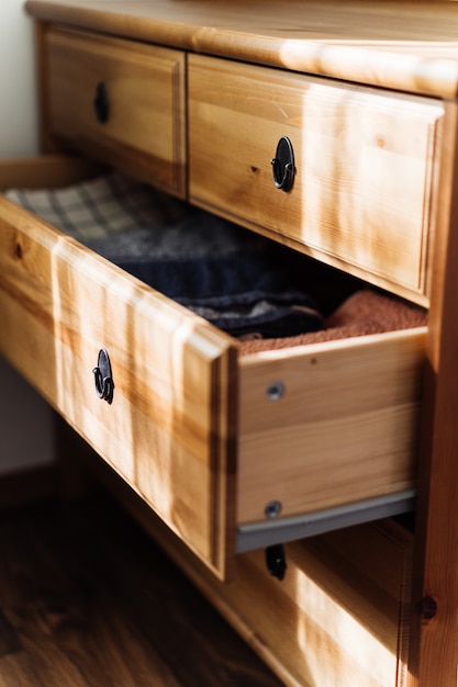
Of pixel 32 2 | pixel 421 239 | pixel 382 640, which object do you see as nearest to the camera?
pixel 421 239

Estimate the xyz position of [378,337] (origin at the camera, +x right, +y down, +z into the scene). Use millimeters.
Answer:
(118, -5, 771)

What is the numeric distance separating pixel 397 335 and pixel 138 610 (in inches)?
26.4

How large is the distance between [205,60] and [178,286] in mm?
251

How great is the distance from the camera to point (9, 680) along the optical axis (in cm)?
114

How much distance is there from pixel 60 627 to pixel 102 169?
2.26 ft

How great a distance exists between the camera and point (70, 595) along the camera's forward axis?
1.32 m

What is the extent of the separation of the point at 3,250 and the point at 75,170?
1.29 feet

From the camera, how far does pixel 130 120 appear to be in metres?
1.26

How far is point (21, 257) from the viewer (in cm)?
107

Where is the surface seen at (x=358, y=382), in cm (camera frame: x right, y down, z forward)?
(10, 3, 76)

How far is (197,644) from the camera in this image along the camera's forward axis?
1216 millimetres

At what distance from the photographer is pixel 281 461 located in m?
0.75

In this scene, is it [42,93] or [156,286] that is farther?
[42,93]

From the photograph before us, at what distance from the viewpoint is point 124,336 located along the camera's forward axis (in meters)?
0.83

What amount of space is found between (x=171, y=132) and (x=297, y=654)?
614 millimetres

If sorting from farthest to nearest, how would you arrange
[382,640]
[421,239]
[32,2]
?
[32,2]
[382,640]
[421,239]

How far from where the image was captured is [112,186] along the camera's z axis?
1423 mm

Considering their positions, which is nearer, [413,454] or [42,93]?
[413,454]

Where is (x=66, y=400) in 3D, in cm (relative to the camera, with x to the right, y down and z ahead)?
(-17, 6, 101)

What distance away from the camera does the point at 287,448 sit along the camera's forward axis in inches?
29.3

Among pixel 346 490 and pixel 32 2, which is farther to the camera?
pixel 32 2

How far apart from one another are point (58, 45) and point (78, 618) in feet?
2.68
